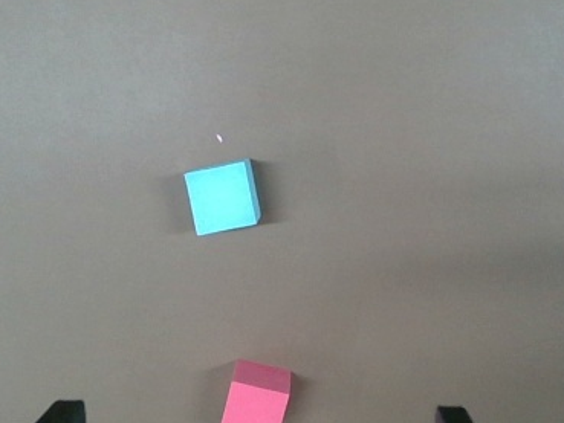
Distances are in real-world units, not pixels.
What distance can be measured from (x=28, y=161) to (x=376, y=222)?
0.371 m

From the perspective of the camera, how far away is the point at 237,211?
0.571 metres

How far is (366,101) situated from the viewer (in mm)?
609

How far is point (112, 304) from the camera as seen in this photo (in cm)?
64.7

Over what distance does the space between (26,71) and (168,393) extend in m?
0.375

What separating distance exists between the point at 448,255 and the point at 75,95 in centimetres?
42.6

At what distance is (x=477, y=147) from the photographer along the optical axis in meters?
0.614

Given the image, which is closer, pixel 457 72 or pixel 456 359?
pixel 457 72

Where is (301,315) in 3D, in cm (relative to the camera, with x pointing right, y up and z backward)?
(2.2, -11.3, -64.5)

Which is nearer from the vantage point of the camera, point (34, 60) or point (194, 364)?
point (34, 60)

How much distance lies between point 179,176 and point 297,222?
0.133 meters

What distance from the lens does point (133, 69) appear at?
60.9 cm

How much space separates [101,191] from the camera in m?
0.629

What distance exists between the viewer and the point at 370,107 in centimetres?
61.0

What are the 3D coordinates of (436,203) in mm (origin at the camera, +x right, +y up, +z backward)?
(164, 8, -624)

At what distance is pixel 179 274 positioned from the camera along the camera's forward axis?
0.640 meters

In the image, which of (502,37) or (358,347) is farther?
(358,347)

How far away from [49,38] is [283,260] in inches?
13.01

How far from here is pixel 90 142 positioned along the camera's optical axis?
62.1 cm

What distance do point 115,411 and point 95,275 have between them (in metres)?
0.158

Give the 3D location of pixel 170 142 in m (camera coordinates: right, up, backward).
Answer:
(-0.116, 0.071, -0.619)
